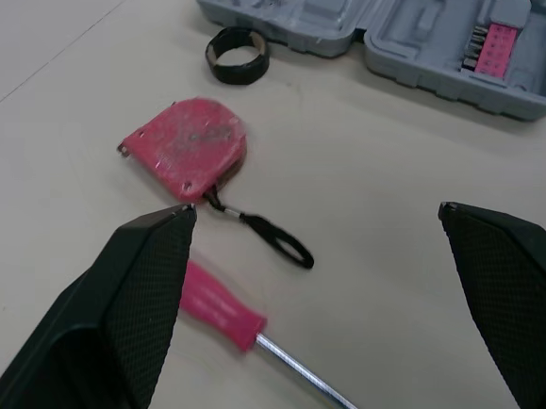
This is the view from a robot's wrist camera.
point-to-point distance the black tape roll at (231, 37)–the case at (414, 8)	5 inches
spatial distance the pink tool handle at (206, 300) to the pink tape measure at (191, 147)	3 inches
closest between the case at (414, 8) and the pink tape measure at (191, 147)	the pink tape measure
